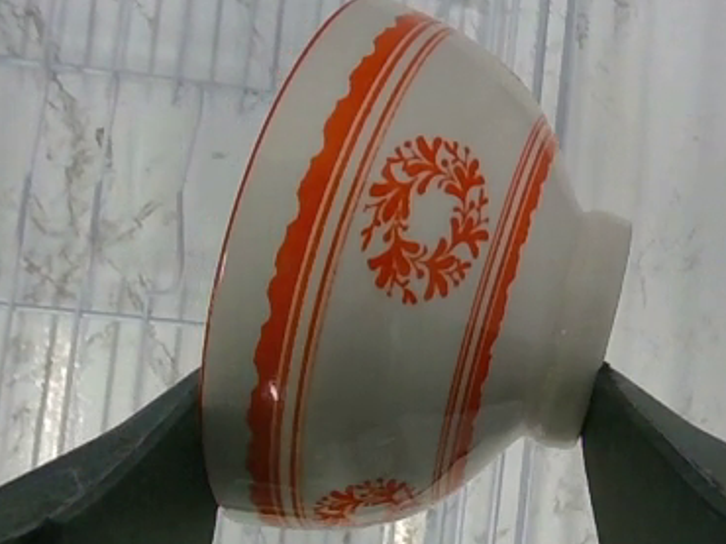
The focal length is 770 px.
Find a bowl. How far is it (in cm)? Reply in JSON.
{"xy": [414, 299], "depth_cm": 11.7}
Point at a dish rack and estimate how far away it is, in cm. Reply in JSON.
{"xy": [71, 0], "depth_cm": 36.9}
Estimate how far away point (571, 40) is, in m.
0.388
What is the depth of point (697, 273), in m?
0.390
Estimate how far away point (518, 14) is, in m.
0.388
